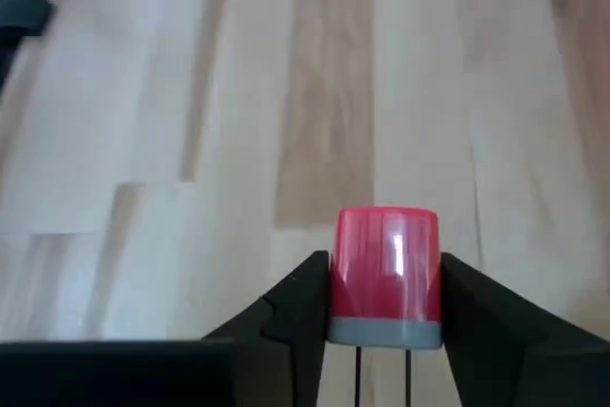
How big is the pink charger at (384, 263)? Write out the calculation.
Actual span ≈ 3.3 cm
Edge pixels: (384, 207), (384, 346)
Span in the image = 346 - 207 = 139 px
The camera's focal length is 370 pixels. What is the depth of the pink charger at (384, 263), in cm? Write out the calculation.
Depth = focal length · actual span / span in the image = 370 · 3.3 / 139 = 8.8 cm
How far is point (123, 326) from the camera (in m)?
0.163
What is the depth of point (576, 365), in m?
0.048
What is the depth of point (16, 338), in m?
0.170
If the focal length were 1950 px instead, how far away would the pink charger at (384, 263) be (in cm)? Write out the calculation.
Depth = focal length · actual span / span in the image = 1950 · 3.3 / 139 = 46.3 cm
